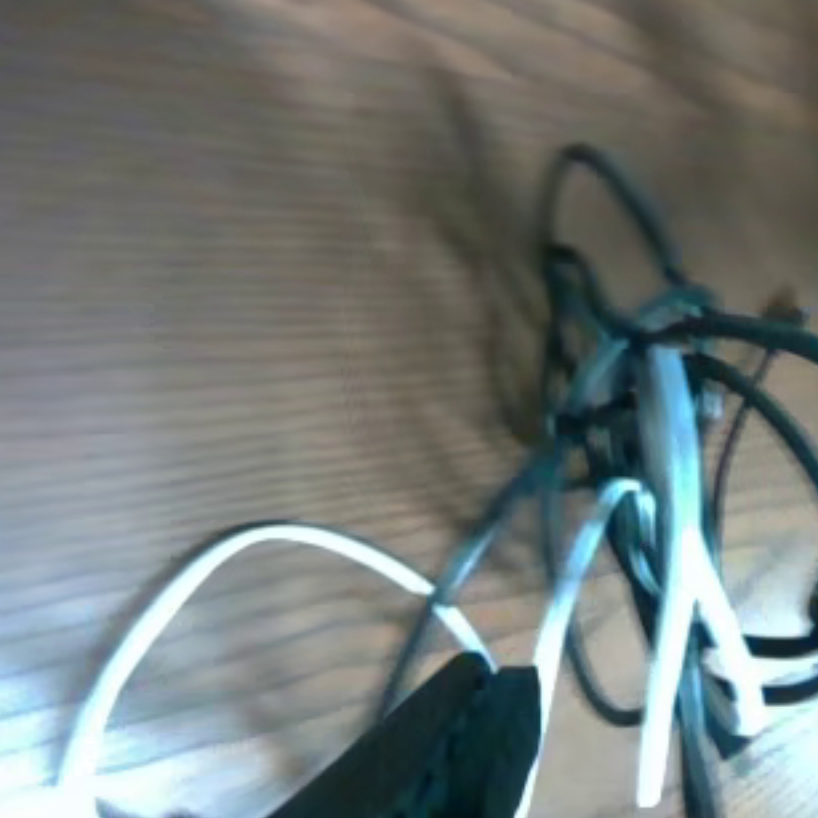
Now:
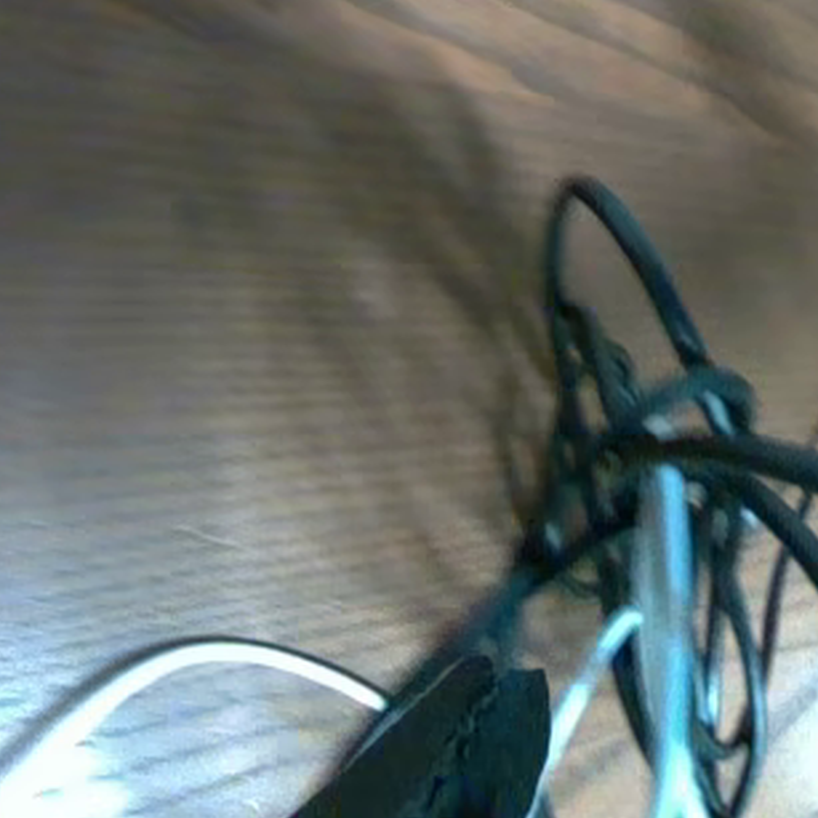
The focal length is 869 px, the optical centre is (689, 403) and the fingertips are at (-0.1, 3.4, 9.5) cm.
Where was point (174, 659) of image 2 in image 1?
[251, 537]
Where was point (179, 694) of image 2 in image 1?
[257, 565]
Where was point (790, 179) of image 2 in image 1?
[717, 148]
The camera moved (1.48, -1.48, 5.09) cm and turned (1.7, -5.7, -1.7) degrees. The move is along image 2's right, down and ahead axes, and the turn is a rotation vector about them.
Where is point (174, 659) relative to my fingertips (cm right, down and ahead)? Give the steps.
Same point in image 1: (251, 537)
Lens distortion: small
Without the rotation = (251, 537) rotated by (-1.7, 5.7, 1.7) degrees = (349, 546)
Shift in x = 349 - 174 = 175 px
Pixels from centre = 349 - 689 = -340 px
Depth = (focal length · move right - pixels from centre · move ahead) / shift = (869 · 1.48 - (-340) · 5.09) / 175 = (1286.12 - (-1730.6)) / 175 = 3016.72 / 175 = 17.2 cm
Right of the camera ≈ -10.3 cm
Down from the camera ≈ 5.2 cm
From the fingertips = (right, down, depth) - fingertips = (-10.3, 5.2, 17.2) - (-0.1, 3.4, 9.5) = (-10.2, 1.8, 7.7) cm
If I closed now, would that point be between the fingertips? no
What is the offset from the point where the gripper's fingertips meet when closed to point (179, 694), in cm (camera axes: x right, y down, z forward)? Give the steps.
Same point in image 1: (257, 565)
Lens distortion: small
Without the rotation = (257, 565) rotated by (-1.7, 5.7, 1.7) degrees = (353, 573)
Shift in x = 353 - 179 = 174 px
Pixels from centre = 353 - 689 = -336 px
Depth = (focal length · move right - pixels from centre · move ahead) / shift = (869 · 1.48 - (-336) · 5.09) / 174 = (1286.12 - (-1710.24)) / 174 = 2996.36 / 174 = 17.2 cm
Right of the camera = (x - centre x) · depth / focal length = (179 - 689) · 17.2 / 869 = -10.1 cm
Down from the camera = (y - centre y) · depth / focal length = (694 - 403) · 17.2 / 869 = 5.8 cm
From the fingertips = (right, down, depth) - fingertips = (-10.1, 5.8, 17.2) - (-0.1, 3.4, 9.5) = (-10.0, 2.4, 7.7) cm
If I closed now, would that point be between the fingertips? no
